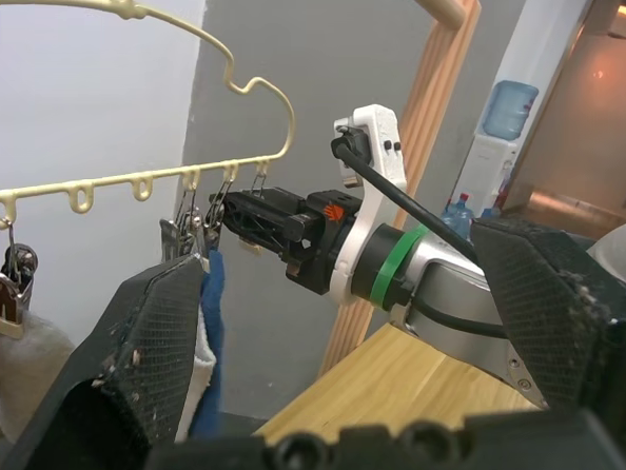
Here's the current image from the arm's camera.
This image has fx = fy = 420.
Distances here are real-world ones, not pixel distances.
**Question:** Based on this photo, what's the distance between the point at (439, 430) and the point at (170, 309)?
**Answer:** 2.2 in

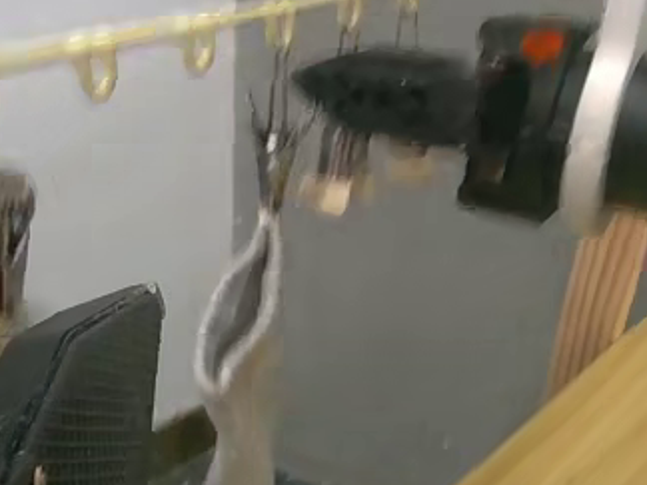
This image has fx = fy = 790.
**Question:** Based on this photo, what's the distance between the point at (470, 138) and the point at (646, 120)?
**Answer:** 2.0 in

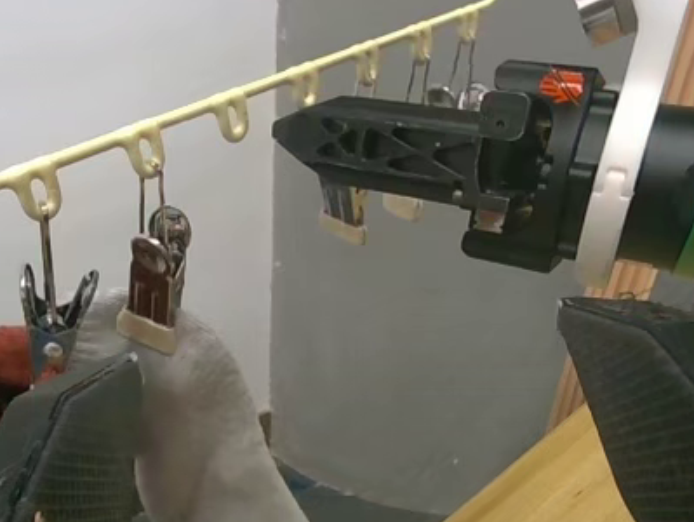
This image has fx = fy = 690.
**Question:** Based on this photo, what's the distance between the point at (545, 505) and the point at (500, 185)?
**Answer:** 13.0 in

